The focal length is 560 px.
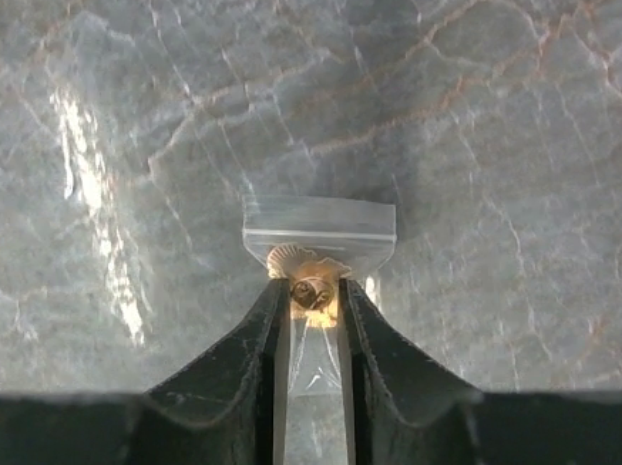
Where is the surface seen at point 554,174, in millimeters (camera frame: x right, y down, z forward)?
(65, -16, 146)

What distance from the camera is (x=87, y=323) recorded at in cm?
16.3

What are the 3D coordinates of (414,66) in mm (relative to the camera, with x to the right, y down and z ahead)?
(25, -41, 134)

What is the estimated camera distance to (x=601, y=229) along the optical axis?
0.15 metres

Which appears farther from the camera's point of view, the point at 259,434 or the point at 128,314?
the point at 128,314

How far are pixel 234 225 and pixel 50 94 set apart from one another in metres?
0.06

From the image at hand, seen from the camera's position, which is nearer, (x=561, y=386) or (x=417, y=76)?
(x=417, y=76)

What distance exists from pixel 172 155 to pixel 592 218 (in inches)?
4.50

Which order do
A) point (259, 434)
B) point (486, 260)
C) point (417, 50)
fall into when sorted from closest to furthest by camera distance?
point (259, 434)
point (417, 50)
point (486, 260)

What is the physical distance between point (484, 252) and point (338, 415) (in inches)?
2.76

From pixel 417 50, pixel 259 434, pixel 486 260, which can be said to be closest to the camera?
pixel 259 434

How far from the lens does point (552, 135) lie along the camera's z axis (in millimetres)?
142

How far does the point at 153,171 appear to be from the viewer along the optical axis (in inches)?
5.68

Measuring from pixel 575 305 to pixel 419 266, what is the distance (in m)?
0.05

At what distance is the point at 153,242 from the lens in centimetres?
15.2

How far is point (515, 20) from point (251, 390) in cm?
10.6

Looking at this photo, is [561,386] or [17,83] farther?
[561,386]

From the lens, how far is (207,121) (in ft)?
0.46

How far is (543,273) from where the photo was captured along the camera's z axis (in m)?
0.16

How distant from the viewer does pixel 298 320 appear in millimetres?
161

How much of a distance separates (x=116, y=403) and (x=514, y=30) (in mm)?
128

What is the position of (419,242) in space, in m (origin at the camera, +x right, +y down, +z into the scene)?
(0.030, 0.003, 0.154)

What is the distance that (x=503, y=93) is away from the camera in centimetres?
13.7
